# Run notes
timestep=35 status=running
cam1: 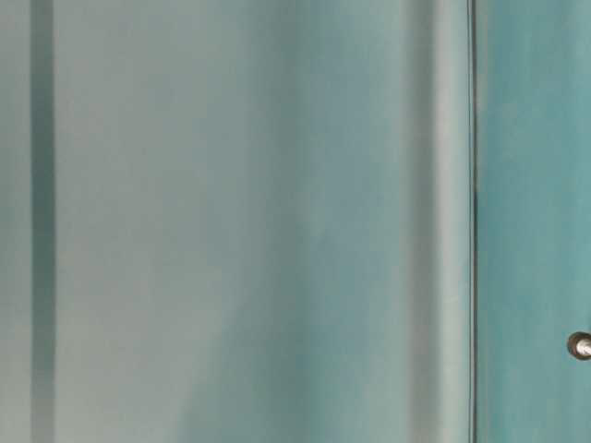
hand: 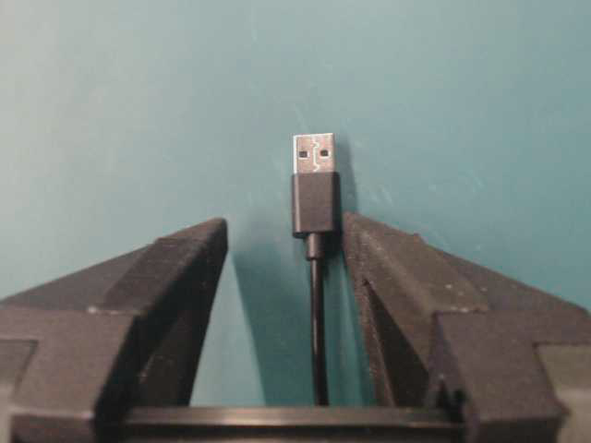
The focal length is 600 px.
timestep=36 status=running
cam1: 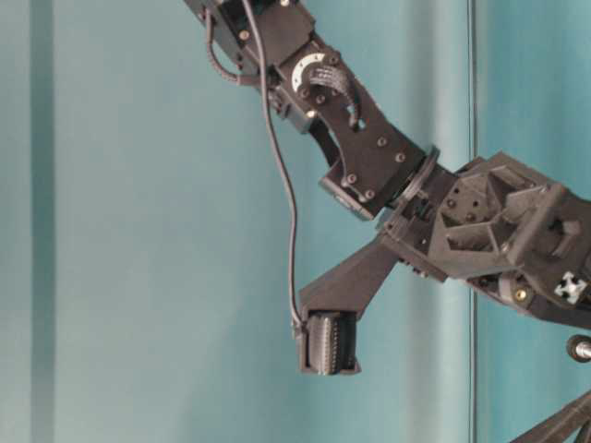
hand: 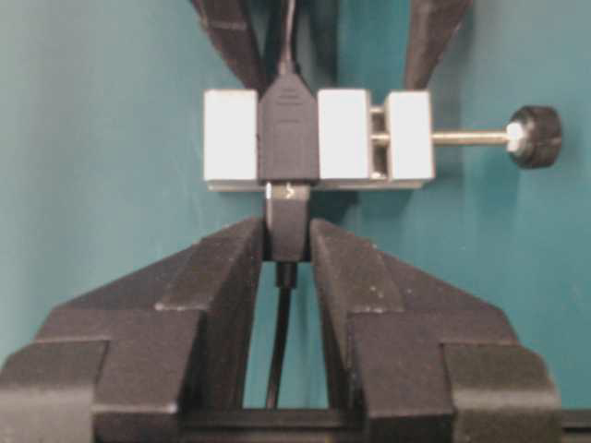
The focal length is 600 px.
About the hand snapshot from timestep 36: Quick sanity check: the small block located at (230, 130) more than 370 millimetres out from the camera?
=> No
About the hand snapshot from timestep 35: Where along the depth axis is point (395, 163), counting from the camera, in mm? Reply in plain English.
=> The range from the camera to point (395, 163) is 154 millimetres.
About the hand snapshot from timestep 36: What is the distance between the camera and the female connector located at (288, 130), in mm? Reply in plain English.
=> By my estimate, the female connector located at (288, 130) is 163 millimetres from the camera.
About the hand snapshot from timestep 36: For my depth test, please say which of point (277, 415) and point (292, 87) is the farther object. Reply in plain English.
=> Between point (277, 415) and point (292, 87), the more distant from the lens is point (292, 87).
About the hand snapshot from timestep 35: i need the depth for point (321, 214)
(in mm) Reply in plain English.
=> The distance from the camera to point (321, 214) is 161 millimetres.
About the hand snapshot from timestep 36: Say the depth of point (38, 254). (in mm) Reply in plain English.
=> From the lens, point (38, 254) is about 184 millimetres away.
